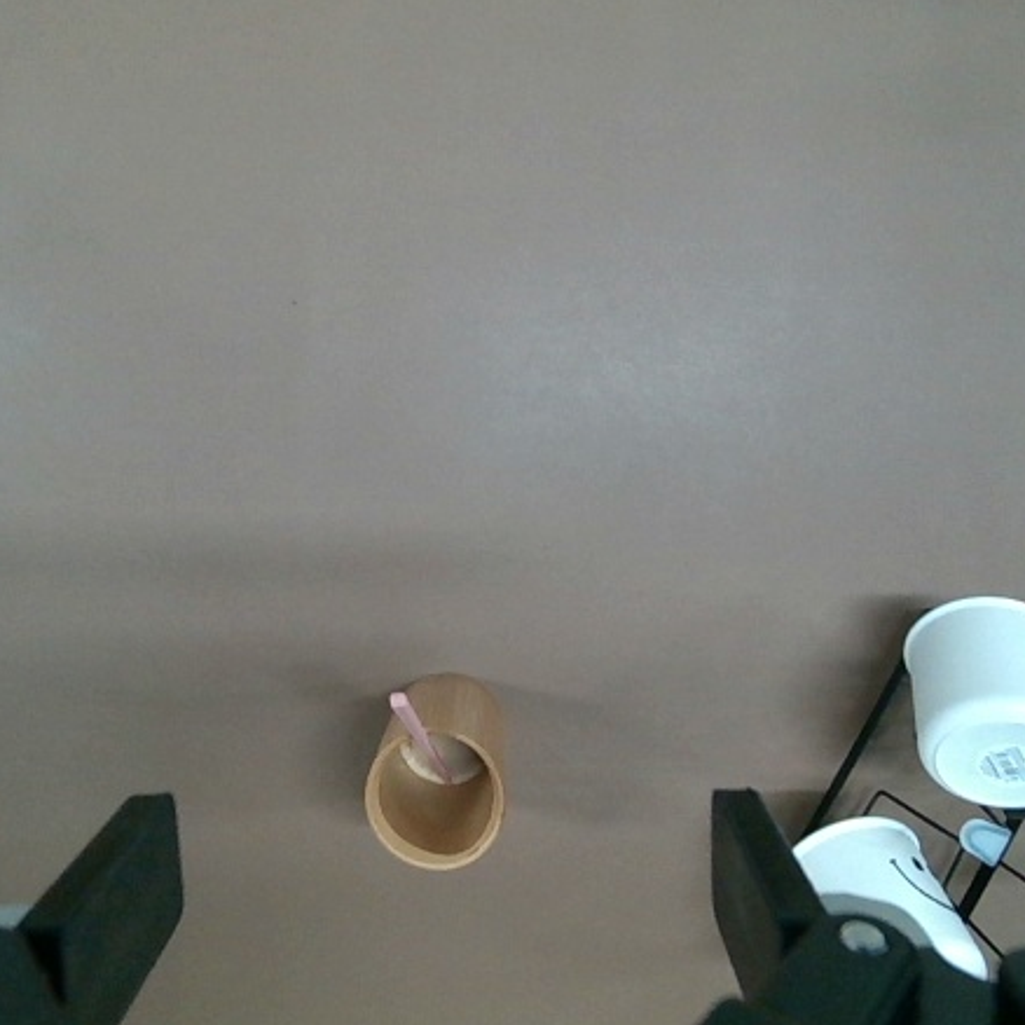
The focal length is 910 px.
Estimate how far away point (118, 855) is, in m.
0.126
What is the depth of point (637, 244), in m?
0.618
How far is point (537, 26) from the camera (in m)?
0.609
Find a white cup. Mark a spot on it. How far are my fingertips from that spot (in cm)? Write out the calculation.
Where the fingertips would meet: at (449, 801), depth ≈ 16.4 cm
White cup: at (1000, 714), depth ≈ 48.9 cm
Ahead = object depth - fingertip depth = 48.9 - 16.4 = 32.5 cm
Right of the fingertips ≈ 27.8 cm
Down from the fingertips ≈ 7.3 cm
Total distance = sqrt(ahead^2 + right^2 + down^2) = sqrt(32.5^2 + 27.8^2 + 7.3^2) = 43.4 cm
